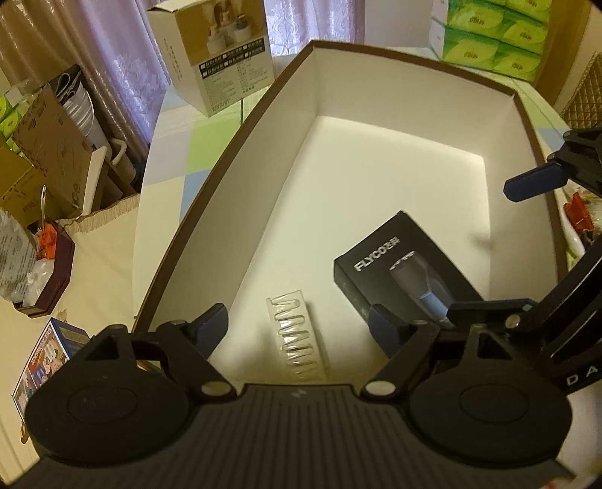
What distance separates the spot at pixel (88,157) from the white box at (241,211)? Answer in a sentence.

My estimate is 1125 millimeters.

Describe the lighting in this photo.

Bright and fairly even, like daylight.

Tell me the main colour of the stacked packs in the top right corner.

The stacked packs are mainly green.

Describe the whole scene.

A black robotic gripper reaches over a large open box with a white interior, which holds a small packaged product and a clear ridged plastic piece. The box sits on a checked tablecloth with other packages around it, and part of another robot arm shows on the right. Curtains hang in the background, and cardboard and assorted items lie off to the left.

